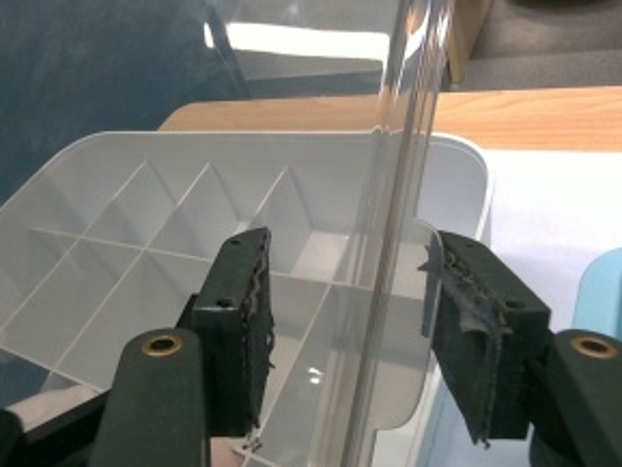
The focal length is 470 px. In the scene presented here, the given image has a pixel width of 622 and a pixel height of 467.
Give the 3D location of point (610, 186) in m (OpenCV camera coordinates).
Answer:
(0.172, -0.027, 0.268)

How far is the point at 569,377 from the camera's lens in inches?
2.46

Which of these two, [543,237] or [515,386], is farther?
[543,237]

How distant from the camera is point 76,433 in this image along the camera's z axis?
0.064m

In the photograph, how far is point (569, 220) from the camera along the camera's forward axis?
0.857 feet

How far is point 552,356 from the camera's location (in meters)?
0.069

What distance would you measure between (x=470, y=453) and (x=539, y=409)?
14.7 centimetres

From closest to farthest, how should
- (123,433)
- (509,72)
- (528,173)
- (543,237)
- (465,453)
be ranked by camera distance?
(123,433) → (465,453) → (543,237) → (528,173) → (509,72)

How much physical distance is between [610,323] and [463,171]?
0.340 ft

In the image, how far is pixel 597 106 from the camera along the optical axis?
1.114 ft

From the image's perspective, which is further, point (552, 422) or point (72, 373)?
point (72, 373)

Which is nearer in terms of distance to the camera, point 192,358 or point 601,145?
point 192,358

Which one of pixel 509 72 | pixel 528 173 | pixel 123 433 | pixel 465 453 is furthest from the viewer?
pixel 509 72

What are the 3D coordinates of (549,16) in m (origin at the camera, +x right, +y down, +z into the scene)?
(0.761, -0.693, 1.490)

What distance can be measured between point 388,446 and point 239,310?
0.525 feet

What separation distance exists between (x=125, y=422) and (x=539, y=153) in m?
0.308

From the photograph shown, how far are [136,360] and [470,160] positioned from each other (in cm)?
18.2

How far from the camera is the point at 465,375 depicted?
8.3 cm

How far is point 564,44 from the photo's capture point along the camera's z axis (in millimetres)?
1370

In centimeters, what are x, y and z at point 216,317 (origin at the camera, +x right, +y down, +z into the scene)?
(-1.5, 1.3, 7.4)

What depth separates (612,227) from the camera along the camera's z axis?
0.822ft

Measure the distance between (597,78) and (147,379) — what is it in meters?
1.462

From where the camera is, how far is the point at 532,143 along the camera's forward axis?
1.097 feet
